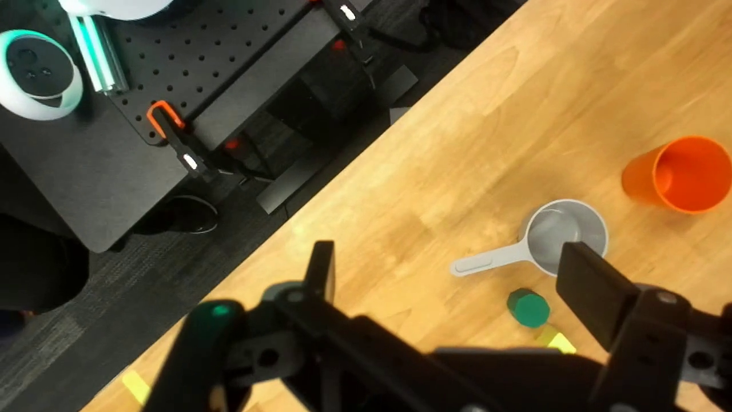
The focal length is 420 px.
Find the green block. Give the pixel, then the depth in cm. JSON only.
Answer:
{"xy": [530, 309], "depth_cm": 47.1}

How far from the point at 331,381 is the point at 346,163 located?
1242 mm

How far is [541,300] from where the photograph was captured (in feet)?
1.537

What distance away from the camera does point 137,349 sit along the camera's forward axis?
1.400 meters

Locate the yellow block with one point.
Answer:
(561, 342)

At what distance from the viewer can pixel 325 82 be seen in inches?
52.69

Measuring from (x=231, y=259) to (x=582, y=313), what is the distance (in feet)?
4.397

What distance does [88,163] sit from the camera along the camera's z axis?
506 millimetres

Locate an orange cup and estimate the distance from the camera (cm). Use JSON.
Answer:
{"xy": [643, 177], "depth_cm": 44.4}

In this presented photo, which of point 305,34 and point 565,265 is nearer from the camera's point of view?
point 565,265

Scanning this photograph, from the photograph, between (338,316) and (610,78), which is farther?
(610,78)

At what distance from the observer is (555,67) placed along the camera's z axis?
50.9 cm

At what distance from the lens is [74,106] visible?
1.615 feet

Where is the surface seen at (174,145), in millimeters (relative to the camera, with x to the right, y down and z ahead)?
(-209, -67, 453)

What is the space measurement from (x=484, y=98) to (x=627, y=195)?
0.207m

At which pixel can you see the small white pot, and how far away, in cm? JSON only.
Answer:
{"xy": [551, 235], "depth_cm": 50.9}

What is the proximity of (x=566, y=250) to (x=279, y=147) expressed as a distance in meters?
1.268

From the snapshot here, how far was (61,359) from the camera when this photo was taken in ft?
4.676

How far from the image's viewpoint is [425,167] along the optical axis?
525 mm

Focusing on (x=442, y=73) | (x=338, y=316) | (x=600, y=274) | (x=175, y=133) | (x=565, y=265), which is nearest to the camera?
(x=338, y=316)

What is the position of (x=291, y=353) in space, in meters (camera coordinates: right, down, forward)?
(-0.020, 0.038, 0.111)
